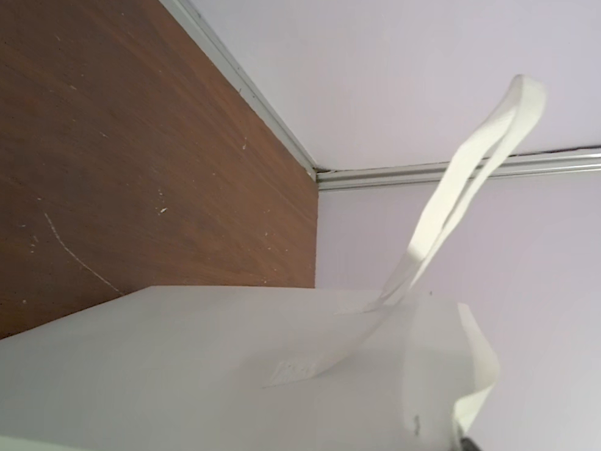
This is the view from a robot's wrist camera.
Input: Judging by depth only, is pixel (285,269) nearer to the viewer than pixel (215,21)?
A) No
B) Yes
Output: A)
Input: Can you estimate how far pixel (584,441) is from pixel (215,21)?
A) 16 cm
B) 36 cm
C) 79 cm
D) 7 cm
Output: C)
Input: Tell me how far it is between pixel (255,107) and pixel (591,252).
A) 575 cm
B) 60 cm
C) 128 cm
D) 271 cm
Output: B)
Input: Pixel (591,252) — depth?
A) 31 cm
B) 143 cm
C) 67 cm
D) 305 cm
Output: C)
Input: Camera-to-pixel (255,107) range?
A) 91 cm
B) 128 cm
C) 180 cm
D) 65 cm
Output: D)
